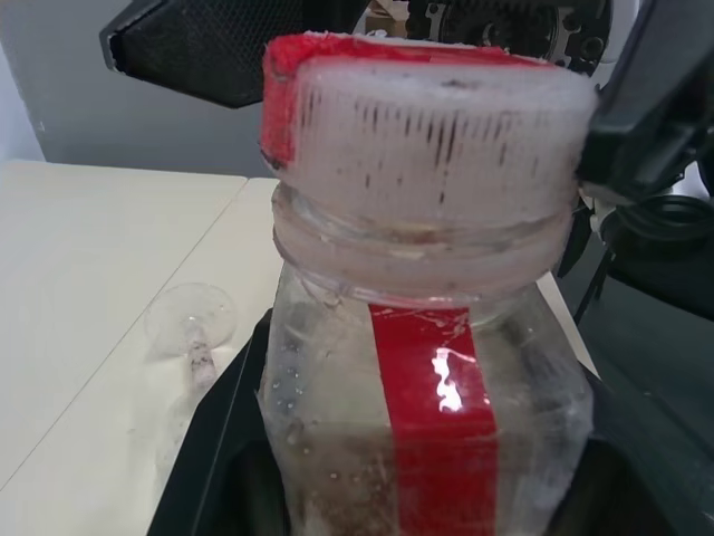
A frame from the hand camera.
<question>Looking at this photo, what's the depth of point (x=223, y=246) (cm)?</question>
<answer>48.4</answer>
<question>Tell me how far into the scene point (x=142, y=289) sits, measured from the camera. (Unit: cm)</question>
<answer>41.1</answer>
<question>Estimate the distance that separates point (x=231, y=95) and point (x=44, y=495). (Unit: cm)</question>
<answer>28.2</answer>
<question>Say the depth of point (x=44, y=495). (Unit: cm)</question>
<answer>25.2</answer>
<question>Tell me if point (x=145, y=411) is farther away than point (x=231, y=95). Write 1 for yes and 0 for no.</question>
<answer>1</answer>
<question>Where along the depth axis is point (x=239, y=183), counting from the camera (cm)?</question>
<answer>61.7</answer>
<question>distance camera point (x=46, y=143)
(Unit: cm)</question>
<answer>72.7</answer>
